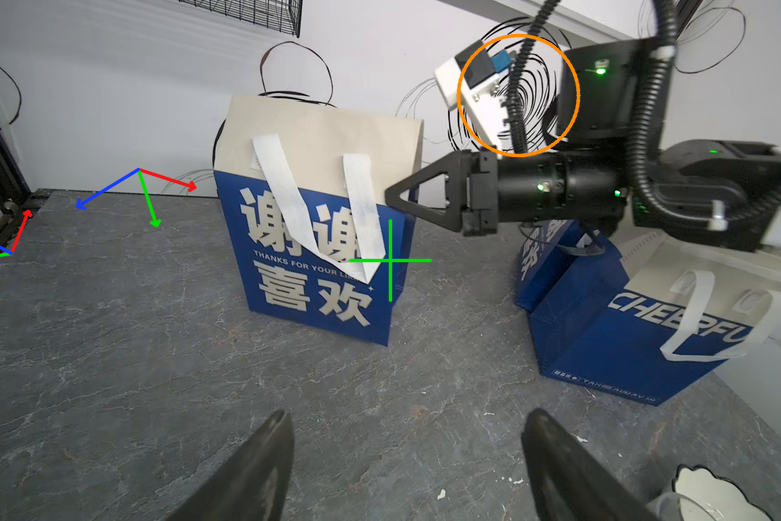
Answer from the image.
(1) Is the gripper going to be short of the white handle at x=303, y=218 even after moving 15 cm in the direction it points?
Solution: Yes.
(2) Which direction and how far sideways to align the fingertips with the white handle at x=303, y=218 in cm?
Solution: left 10.6
